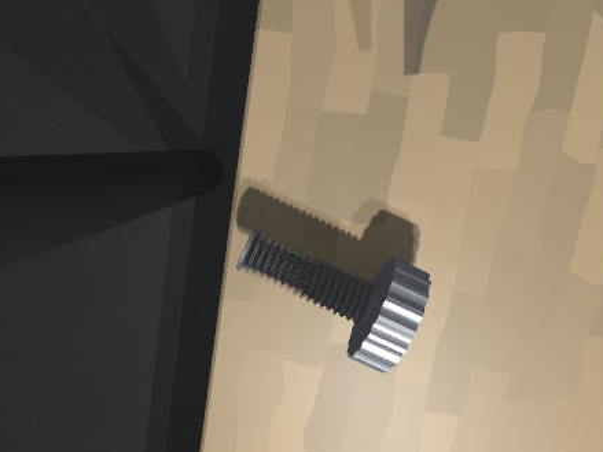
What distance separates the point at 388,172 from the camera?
246mm

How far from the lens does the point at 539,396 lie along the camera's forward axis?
10.15 inches

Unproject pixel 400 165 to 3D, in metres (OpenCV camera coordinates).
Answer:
(0.046, -0.028, 0.246)

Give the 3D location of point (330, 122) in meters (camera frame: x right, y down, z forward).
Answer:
(0.013, -0.047, 0.245)

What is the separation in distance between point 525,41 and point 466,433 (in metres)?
0.19

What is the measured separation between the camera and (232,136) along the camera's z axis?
3.702ft

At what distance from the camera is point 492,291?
25.1 cm

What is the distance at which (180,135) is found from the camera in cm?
113.5

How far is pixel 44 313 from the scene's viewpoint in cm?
121.3

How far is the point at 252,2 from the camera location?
108.6 cm

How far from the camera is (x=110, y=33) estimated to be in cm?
111.4
